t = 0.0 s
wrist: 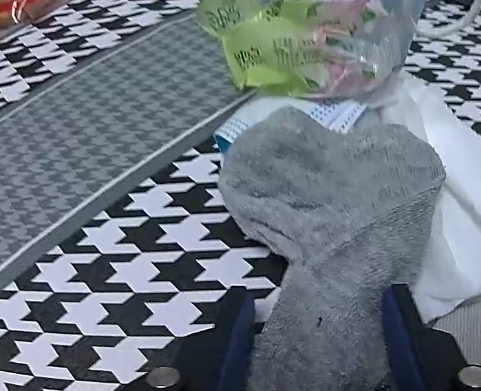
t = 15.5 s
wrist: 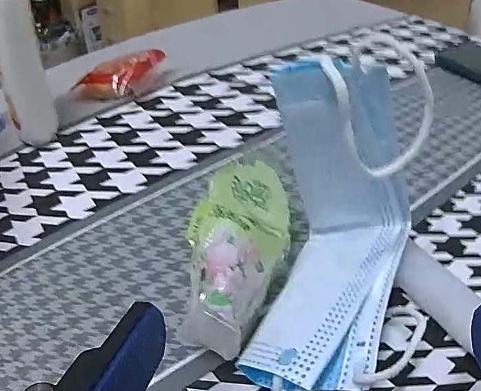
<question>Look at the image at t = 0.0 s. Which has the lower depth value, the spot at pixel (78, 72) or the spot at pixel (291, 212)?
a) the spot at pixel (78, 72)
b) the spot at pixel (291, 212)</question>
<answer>b</answer>
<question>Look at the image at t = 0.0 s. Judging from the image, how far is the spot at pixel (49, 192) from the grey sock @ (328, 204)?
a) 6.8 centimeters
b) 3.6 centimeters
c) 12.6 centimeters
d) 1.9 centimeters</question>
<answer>c</answer>
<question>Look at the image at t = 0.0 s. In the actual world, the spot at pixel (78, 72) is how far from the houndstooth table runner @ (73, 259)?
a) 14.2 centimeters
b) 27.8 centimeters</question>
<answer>a</answer>
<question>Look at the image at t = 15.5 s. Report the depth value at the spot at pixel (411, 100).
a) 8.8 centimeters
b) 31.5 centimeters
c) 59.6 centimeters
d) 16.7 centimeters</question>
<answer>b</answer>
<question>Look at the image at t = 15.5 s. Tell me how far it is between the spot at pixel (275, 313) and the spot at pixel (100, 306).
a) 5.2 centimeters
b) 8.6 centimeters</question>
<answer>b</answer>
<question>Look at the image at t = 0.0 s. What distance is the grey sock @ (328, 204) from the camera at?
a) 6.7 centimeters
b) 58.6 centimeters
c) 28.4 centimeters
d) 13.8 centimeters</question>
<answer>d</answer>
